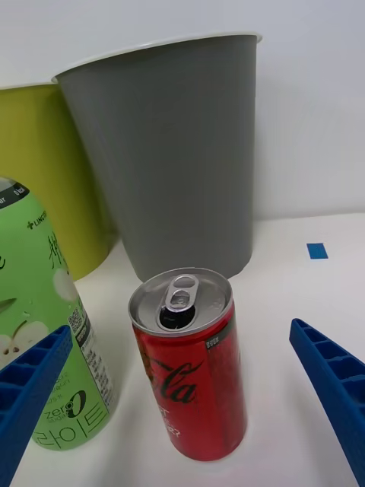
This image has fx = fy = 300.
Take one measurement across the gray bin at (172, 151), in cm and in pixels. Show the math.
Physical size ~ 16.1 cm
Edges: (91, 162), (252, 155)
Size in pixels = sqrt((252 - 91)**2 + (162 - 155)**2) = 161 px
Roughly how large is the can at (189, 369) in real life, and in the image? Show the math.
Physical size ~ 11.1 cm
Edges: (175, 269), (203, 460)
Size in pixels = sqrt((203 - 175)**2 + (460 - 269)**2) = 193 px
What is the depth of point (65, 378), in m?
0.172
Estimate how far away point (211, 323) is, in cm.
12.9
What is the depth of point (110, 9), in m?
0.366
